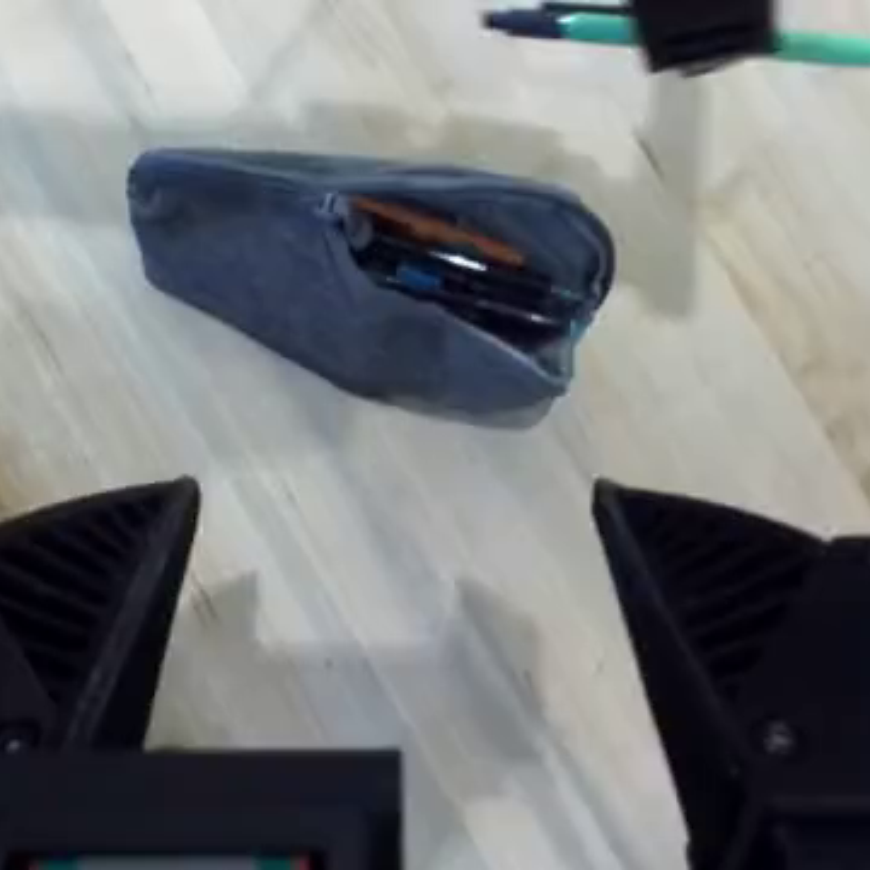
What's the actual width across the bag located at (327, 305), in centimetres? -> About 11.4 centimetres.
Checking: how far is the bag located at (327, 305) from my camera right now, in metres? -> The bag located at (327, 305) sits about 0.407 metres away.
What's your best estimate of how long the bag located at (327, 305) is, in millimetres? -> I'd guess 228 millimetres.
